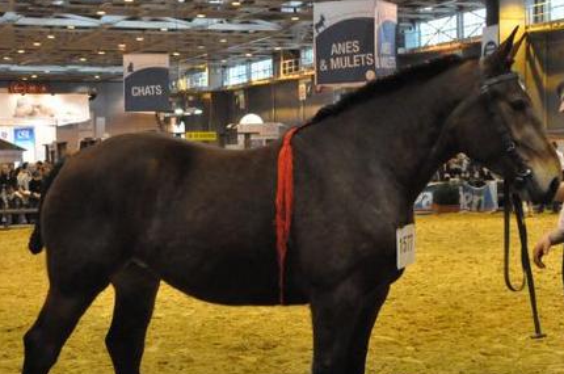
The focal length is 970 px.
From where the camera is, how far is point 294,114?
55.0m

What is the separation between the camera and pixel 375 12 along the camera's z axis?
57.9 ft

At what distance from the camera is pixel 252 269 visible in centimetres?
466

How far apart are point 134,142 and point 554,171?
2125 mm

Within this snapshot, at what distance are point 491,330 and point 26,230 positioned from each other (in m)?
16.3

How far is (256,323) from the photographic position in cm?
906

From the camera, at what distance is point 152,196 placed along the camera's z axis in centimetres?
486

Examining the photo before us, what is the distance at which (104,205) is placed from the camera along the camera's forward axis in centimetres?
488

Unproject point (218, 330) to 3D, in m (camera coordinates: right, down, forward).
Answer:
(-0.58, 1.30, 8.77)

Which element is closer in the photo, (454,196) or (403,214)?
(403,214)

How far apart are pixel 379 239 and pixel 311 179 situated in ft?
1.46

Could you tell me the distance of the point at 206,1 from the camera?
118 ft

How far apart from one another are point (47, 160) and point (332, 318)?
110 feet

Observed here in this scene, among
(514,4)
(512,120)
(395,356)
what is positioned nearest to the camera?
(512,120)

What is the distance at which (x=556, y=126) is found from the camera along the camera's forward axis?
3810 cm

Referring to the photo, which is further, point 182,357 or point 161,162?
point 182,357

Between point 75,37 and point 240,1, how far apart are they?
10671 millimetres

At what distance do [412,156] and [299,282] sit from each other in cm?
81

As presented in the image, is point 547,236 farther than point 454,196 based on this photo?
No

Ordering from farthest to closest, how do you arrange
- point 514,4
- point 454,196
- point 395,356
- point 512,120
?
point 514,4, point 454,196, point 395,356, point 512,120

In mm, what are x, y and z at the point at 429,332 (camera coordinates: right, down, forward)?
(1297, 1280, 8405)

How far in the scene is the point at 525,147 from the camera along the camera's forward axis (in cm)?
438

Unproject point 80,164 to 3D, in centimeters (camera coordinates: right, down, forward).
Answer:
(-103, -11, 502)
